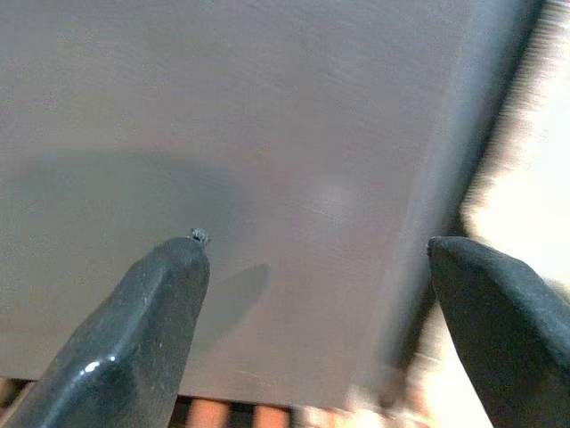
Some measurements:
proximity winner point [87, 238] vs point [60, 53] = point [60, 53]
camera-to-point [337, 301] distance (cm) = 19.8
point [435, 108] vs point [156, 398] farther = point [435, 108]
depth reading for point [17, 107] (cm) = 15.2
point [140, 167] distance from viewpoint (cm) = 16.2
